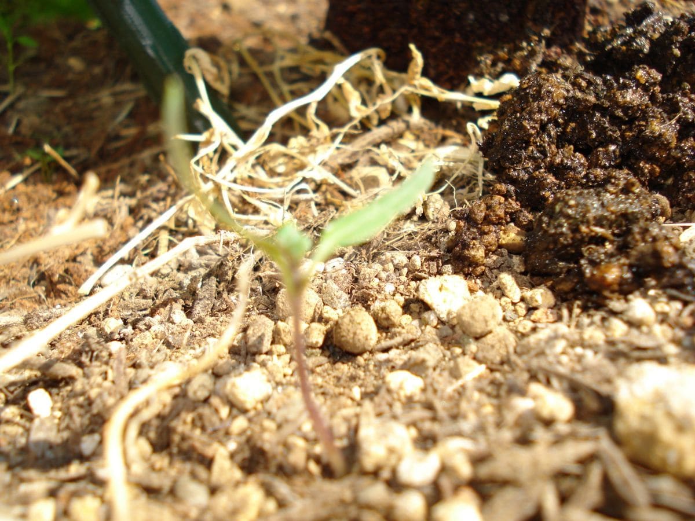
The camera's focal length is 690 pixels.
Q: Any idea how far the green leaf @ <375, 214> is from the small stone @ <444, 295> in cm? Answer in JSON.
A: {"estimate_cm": 2.9}
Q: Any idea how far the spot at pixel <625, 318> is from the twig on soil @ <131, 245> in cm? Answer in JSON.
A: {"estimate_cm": 8.5}
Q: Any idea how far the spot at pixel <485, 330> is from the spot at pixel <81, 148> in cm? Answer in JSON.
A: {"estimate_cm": 10.5}
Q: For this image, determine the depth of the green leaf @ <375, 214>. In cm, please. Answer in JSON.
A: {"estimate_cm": 8.9}
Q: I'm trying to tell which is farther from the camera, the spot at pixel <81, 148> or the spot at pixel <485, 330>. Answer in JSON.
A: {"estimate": "spot at pixel <81, 148>"}
